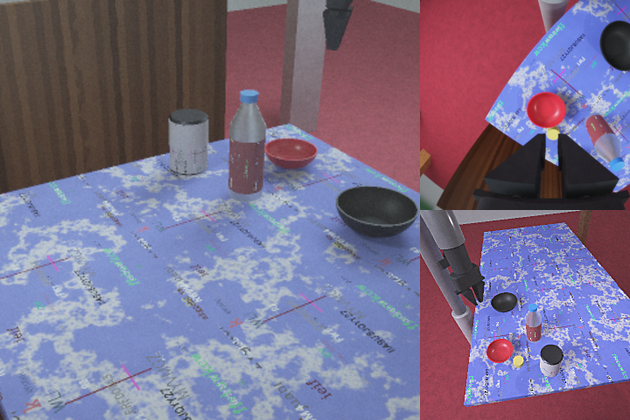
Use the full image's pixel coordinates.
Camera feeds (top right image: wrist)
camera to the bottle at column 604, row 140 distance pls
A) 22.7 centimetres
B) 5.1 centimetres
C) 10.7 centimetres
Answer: A
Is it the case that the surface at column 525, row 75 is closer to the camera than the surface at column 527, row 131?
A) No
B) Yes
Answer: B
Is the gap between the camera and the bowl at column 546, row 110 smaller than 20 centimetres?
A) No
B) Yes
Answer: A
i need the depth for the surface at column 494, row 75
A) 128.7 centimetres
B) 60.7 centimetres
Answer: A
